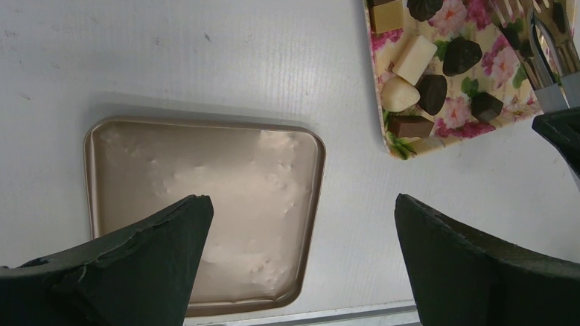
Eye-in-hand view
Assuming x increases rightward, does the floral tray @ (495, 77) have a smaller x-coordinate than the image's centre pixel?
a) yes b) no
b)
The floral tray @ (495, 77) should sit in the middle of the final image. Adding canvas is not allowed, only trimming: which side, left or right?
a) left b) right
a)
